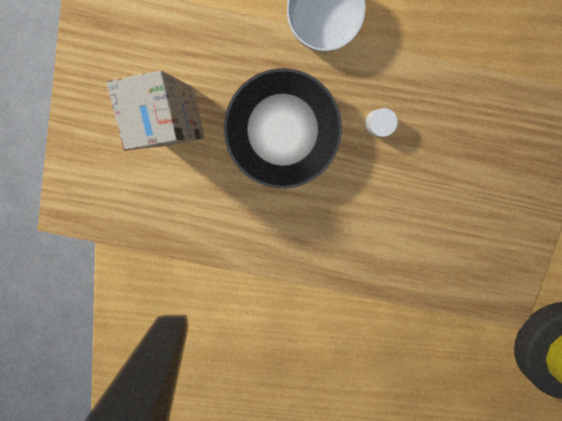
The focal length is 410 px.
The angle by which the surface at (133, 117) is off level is 0 deg.
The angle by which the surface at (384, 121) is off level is 0 deg.
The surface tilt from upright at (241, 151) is 40 deg.
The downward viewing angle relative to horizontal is 79 deg.
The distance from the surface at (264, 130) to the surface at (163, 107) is 11 centimeters.
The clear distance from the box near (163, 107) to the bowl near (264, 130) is 2 centimeters.
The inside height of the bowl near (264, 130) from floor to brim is 2 centimeters.
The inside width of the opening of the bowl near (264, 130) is 9 centimeters.
